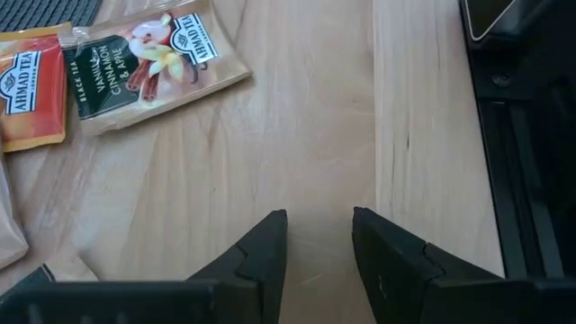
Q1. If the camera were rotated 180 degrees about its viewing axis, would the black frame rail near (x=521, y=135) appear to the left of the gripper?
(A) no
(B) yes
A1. B

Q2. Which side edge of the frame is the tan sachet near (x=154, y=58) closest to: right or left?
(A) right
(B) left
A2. B

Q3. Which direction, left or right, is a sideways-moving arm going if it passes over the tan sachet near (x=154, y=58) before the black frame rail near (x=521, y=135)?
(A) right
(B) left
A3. A

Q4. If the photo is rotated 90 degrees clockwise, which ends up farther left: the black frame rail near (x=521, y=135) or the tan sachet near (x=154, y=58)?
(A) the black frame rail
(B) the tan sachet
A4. A

